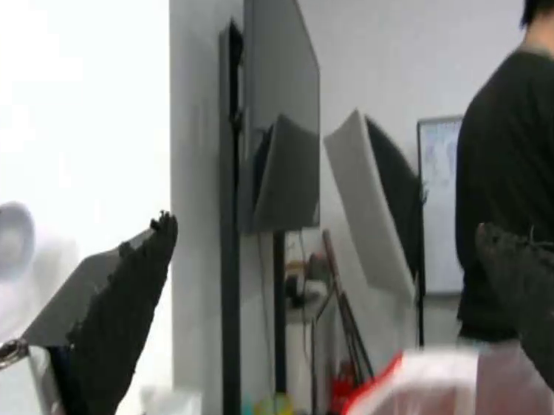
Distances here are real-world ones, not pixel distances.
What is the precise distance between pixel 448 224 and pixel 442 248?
0.131m

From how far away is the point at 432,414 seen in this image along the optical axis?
1.334ft

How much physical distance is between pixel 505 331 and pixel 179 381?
0.831 metres

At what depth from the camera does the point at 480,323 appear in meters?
0.942

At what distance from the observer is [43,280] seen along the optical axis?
92.9 centimetres

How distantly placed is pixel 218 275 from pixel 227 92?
0.387m

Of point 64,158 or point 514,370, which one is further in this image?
point 64,158

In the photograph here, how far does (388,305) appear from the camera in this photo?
106.28 inches

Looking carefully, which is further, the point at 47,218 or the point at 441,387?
the point at 47,218

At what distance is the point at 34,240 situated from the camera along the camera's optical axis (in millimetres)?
846

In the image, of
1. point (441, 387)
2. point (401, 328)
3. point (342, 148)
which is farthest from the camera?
point (401, 328)

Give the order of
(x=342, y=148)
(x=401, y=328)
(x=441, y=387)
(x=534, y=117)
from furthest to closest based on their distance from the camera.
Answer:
(x=401, y=328) → (x=342, y=148) → (x=534, y=117) → (x=441, y=387)

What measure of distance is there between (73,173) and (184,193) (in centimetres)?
27.2

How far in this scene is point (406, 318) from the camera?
2663mm

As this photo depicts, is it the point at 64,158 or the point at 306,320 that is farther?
the point at 306,320

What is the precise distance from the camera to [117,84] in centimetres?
87.5

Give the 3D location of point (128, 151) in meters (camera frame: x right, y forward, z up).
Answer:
(-0.346, 0.864, 0.099)

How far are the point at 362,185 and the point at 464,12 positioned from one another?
5.233ft

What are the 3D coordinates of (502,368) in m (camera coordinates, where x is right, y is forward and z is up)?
(0.263, 0.398, -0.140)

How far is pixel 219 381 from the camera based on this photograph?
104.2 cm

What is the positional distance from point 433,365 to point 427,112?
245.4 cm

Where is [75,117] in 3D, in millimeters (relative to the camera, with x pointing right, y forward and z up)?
(-489, 904, 163)

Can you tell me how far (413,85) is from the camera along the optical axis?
2630 mm
